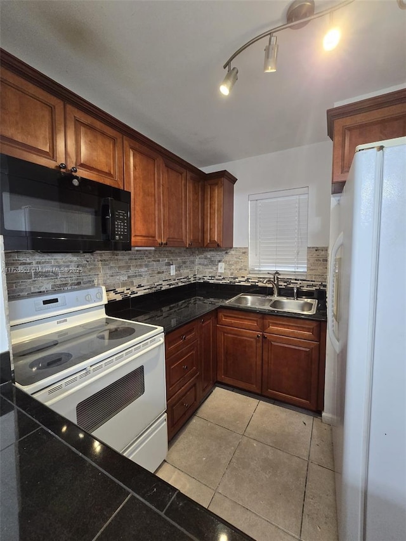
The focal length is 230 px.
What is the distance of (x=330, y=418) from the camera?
1.85 metres

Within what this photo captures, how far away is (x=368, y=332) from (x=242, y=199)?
2294 millimetres

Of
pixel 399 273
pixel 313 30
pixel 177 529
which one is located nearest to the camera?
pixel 177 529

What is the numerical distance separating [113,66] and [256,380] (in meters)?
2.56

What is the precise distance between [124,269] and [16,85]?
1308 mm

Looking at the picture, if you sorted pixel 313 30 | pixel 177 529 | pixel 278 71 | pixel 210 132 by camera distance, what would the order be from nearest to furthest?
pixel 177 529, pixel 313 30, pixel 278 71, pixel 210 132

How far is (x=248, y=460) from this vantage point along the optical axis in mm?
1559

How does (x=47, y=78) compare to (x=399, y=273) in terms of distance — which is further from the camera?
(x=47, y=78)

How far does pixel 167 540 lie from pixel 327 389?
188 cm

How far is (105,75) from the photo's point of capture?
54.0 inches

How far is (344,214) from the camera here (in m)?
1.03

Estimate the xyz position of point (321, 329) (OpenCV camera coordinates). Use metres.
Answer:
(0.96, 0.48, 1.87)

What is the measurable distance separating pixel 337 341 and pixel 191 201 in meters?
1.84

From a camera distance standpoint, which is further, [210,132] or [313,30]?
[210,132]

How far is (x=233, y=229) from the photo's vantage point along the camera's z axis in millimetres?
2834

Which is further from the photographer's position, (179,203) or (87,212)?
(179,203)

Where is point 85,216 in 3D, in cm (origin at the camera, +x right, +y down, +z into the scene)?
(-68, -31, 134)

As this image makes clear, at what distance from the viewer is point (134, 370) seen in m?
1.28

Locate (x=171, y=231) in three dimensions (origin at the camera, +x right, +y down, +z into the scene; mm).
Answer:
(-293, -361, 2152)

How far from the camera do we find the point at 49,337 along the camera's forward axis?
1356 mm

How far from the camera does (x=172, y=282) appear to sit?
2.65 m

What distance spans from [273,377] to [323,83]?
7.39 feet

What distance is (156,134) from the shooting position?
2105 mm
